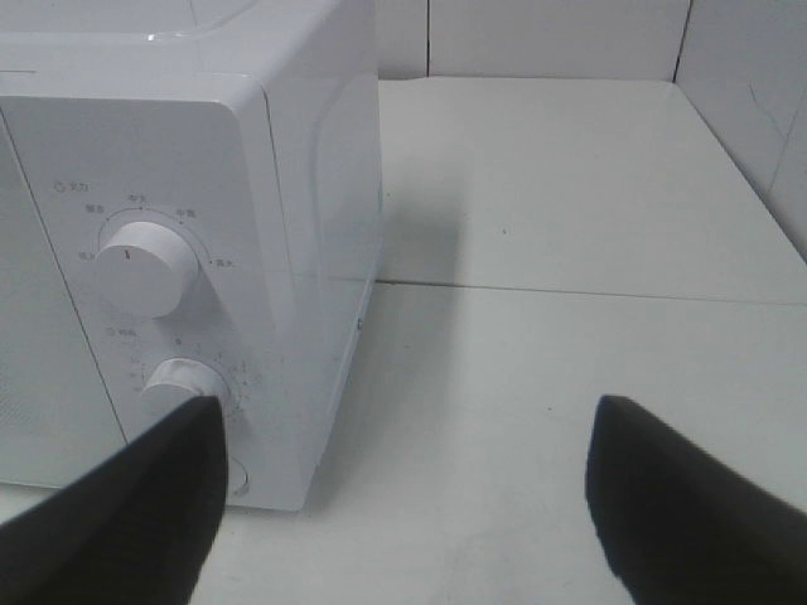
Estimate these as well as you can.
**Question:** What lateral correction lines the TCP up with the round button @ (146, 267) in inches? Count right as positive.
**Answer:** -4.0

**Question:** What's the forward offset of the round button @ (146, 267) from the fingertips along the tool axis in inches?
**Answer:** 5.5

